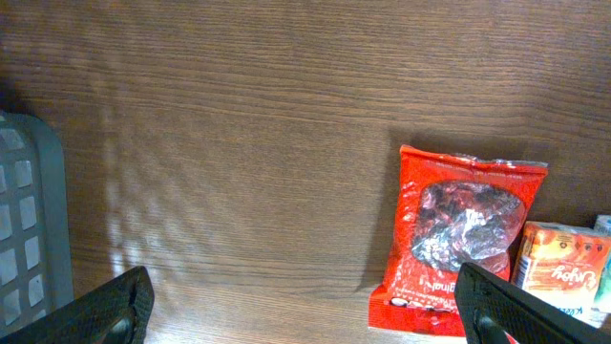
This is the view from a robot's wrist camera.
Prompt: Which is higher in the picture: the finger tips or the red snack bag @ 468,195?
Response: The red snack bag @ 468,195.

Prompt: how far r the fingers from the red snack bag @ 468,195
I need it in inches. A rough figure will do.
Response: ~8 inches.

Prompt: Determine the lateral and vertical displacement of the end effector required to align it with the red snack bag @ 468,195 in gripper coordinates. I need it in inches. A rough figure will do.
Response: Right: 5 inches, down: 2 inches.

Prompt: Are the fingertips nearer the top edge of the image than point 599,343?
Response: Yep.

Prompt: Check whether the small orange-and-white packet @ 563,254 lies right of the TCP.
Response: Yep.

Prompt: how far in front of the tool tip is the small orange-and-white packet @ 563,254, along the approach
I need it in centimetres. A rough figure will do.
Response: ~12 centimetres.

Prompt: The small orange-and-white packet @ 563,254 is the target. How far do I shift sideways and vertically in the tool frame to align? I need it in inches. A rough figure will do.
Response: Right: 8 inches, down: 4 inches.

